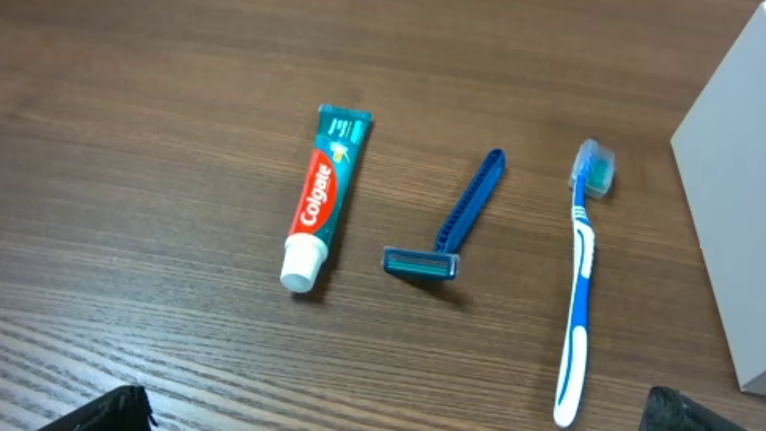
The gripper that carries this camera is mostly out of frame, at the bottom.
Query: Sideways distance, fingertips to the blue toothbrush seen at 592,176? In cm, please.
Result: 11.8 cm right
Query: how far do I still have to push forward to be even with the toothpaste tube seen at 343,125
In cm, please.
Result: 24.5 cm
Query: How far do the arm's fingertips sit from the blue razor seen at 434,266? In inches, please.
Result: 6.4 in
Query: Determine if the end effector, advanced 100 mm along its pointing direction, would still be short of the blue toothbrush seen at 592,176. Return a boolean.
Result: true
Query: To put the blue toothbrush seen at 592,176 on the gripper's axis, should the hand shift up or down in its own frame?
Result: down
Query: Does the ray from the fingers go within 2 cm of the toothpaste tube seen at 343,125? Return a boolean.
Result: false
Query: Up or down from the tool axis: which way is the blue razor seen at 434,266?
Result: down
